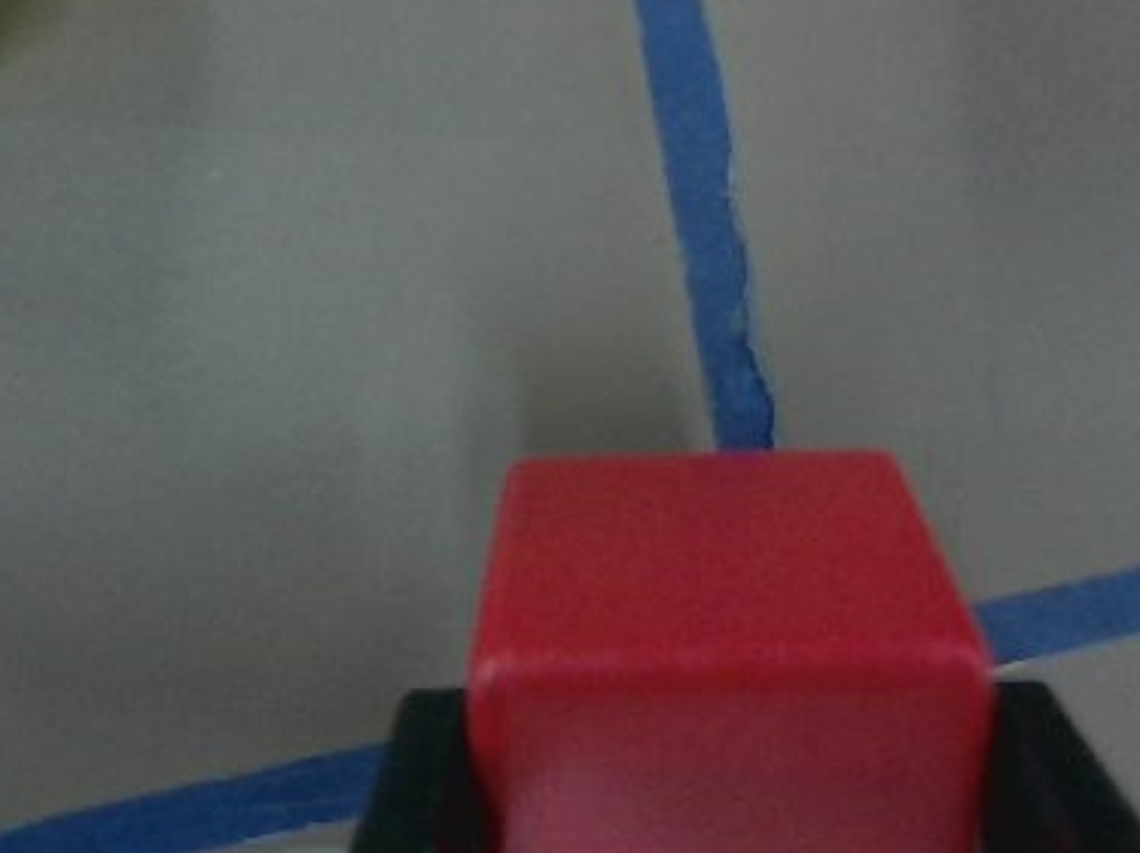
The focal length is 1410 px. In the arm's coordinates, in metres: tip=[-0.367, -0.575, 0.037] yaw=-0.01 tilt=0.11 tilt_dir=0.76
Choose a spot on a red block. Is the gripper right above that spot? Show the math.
Red block: pixel (730, 708)
Going straight down, the gripper lands at: (721, 762)
Gap right in the image ~ -0.003 m
Gap up in the image ~ 0.016 m
Image right, in the arm's axes = (cos(yaw), sin(yaw)) = (cos(-0.01), sin(-0.01)) = (1.000, -0.010)
Image up, in the arm's axes = (-sin(yaw), cos(yaw)) = (0.010, 1.000)
Move = gap right * image right + gap up * image up = -0.003 * (1.000, -0.010) + 0.016 * (0.010, 1.000) = (-0.003, 0.016) m
Goal = tip + move = (-0.367, -0.575) + (-0.003, 0.016) = (-0.370, -0.559) m
Length of the move = sqrt((-0.003)**2 + 0.016**2) = 0.016 m
Lined up (within 0.02 m)? 0.016 < 0.02, so yes
